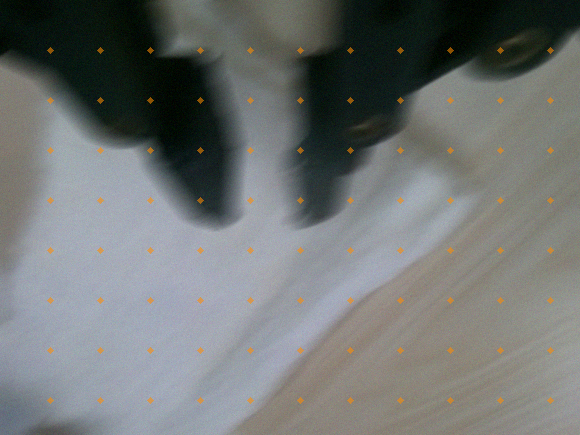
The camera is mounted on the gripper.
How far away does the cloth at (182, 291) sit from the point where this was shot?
around 184mm

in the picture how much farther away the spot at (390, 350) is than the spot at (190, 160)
around 104mm

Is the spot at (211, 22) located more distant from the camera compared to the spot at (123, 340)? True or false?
false

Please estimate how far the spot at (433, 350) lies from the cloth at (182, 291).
around 117mm

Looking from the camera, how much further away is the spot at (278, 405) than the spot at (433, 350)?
around 47mm

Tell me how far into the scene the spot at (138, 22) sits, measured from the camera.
around 69mm

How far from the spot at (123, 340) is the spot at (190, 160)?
around 172mm

